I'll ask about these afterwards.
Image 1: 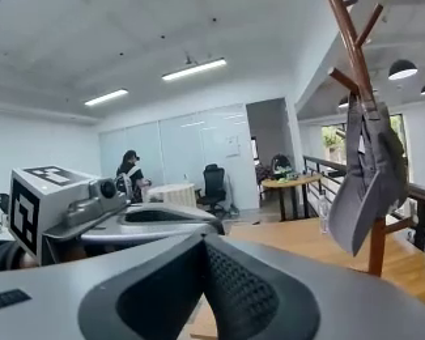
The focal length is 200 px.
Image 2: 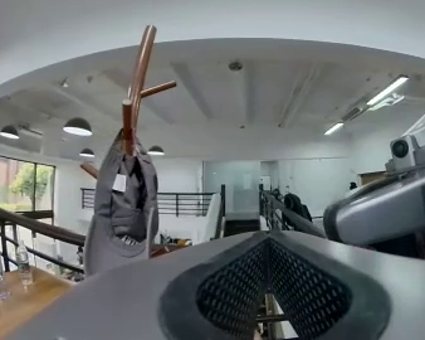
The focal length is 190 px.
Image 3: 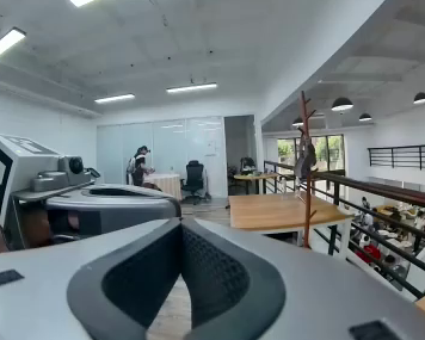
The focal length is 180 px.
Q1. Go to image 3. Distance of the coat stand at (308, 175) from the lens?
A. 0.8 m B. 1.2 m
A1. B

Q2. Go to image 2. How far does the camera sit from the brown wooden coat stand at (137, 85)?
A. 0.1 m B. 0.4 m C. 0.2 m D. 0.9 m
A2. B

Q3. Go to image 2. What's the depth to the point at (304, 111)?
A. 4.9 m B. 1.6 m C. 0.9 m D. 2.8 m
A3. A

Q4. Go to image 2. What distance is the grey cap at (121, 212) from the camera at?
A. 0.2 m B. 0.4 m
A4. B

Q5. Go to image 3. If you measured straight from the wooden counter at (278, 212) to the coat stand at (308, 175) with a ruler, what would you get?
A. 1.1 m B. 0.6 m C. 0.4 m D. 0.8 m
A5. B

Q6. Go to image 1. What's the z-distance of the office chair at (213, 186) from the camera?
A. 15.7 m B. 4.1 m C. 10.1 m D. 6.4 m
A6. B

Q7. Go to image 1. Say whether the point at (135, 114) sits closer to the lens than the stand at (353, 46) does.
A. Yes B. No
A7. B

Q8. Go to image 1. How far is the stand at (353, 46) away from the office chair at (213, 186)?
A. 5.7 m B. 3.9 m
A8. B

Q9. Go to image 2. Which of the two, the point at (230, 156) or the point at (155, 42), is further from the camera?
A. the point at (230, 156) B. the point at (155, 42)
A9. A

